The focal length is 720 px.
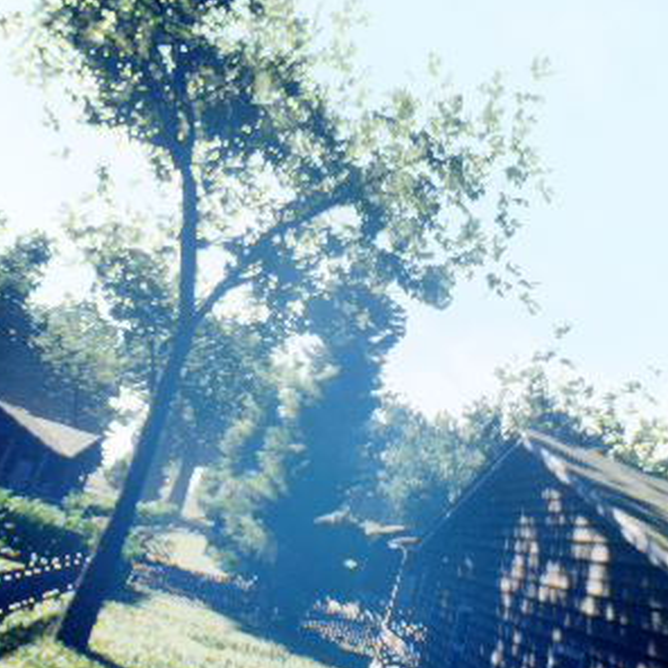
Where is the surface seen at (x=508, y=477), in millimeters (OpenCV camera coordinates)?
(3513, 2846, 13937)

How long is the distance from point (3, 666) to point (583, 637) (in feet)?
37.5

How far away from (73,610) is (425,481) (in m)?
62.6

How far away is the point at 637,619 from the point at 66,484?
60.6m

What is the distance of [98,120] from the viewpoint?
68.8ft

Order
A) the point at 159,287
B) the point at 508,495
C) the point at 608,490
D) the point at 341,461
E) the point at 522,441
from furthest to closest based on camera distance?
the point at 159,287
the point at 341,461
the point at 508,495
the point at 522,441
the point at 608,490

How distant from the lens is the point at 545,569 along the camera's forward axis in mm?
10932

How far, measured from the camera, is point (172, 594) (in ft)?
103

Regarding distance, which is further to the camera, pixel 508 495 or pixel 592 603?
pixel 508 495

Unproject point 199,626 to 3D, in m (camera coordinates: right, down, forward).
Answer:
(-4.46, 10.13, 25.70)

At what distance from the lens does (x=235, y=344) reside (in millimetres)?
53917

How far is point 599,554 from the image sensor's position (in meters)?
9.33

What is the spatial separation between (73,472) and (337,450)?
39017mm

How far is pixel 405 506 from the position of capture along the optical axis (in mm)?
79081

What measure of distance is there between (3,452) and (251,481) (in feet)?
121

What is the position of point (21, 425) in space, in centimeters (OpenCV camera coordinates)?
(-2191, 660, 5491)

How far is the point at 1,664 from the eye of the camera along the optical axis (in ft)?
49.0

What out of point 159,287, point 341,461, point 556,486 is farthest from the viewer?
point 159,287

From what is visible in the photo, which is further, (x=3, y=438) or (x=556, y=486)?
(x=3, y=438)

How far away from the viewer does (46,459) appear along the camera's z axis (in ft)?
180

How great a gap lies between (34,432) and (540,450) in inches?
1988

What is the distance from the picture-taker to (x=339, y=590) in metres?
29.5

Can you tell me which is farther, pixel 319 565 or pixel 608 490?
pixel 319 565
